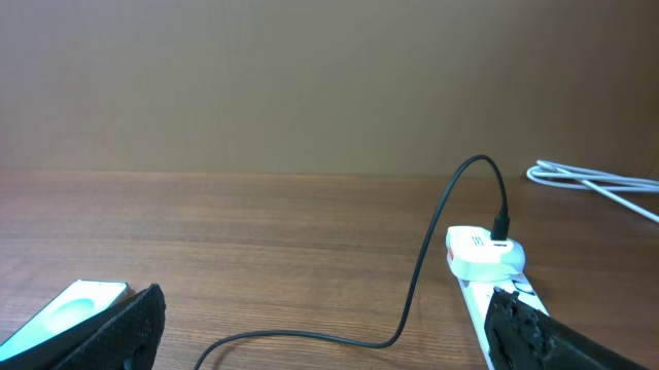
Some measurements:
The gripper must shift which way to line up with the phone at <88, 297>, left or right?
Left
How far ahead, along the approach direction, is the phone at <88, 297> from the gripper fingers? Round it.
8in
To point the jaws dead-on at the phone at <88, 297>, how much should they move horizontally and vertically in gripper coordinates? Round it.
Left: 10in and down: 7in
